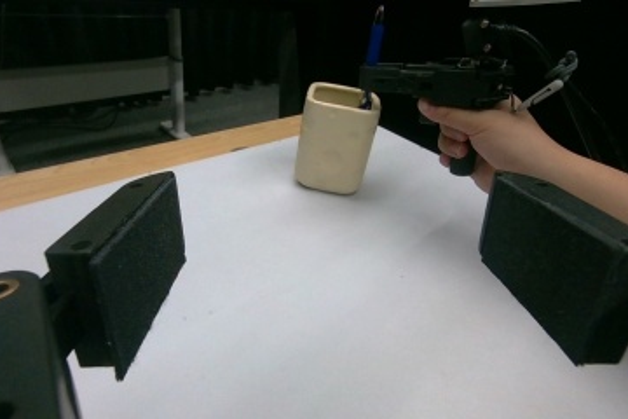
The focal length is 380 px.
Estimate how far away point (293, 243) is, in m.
0.369
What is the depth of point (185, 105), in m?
2.265
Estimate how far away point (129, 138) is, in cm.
187.3
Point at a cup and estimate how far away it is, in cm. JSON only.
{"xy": [339, 126], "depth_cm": 40.1}
